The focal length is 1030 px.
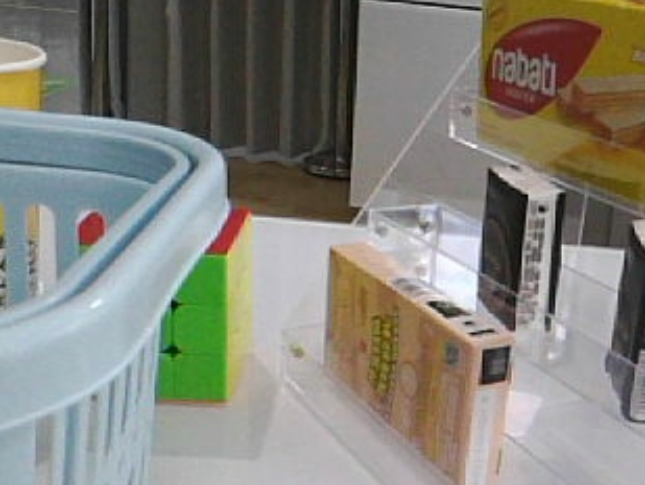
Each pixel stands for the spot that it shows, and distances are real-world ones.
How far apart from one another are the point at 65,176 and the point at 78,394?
18.9 cm

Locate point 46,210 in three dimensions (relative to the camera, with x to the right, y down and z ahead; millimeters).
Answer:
(-105, -12, 409)

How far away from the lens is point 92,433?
0.996 feet

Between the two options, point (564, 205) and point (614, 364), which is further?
point (564, 205)

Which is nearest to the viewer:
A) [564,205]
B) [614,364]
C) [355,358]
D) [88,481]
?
[88,481]

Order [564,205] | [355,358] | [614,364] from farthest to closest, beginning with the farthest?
1. [355,358]
2. [564,205]
3. [614,364]

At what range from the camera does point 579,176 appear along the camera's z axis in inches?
20.62

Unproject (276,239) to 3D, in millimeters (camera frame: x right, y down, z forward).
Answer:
(-38, -2, 871)

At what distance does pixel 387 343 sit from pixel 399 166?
0.125 meters

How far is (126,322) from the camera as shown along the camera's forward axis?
24.2cm

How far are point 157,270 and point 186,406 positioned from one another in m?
0.327

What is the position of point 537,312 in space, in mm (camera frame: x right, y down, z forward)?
(106, 34, 501)

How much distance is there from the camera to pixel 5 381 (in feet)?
0.685

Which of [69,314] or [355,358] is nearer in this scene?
[69,314]

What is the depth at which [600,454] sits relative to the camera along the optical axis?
51.6 cm

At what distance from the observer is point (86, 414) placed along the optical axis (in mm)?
296

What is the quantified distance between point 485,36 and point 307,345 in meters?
0.208

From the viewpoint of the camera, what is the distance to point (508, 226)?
0.503m

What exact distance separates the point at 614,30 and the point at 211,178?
0.788 ft

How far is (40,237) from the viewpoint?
0.412m

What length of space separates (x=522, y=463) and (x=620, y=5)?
23.4cm

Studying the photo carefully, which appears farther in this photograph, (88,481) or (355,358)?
(355,358)

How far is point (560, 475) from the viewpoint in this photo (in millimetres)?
519
